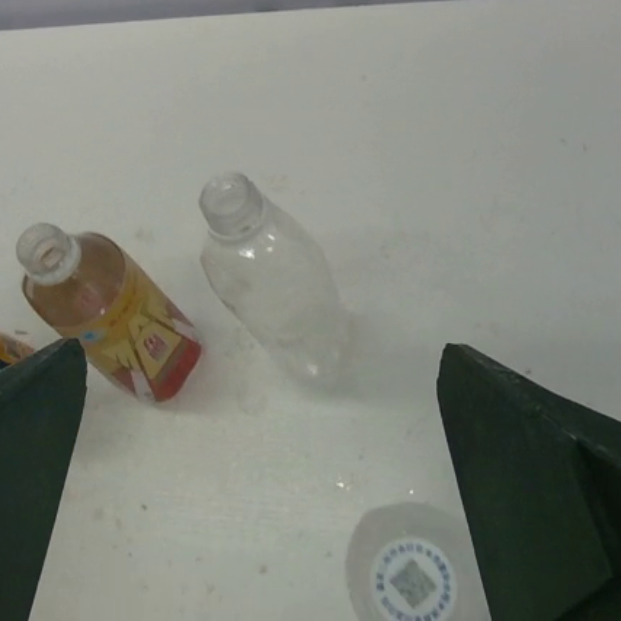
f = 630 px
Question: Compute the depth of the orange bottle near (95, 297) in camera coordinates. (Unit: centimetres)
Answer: Roughly 34.9 centimetres.

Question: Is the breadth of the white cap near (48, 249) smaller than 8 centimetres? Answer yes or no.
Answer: Yes.

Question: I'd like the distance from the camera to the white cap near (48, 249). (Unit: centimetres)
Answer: Roughly 33.1 centimetres.

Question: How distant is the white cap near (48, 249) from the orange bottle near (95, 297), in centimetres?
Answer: Roughly 3.7 centimetres.

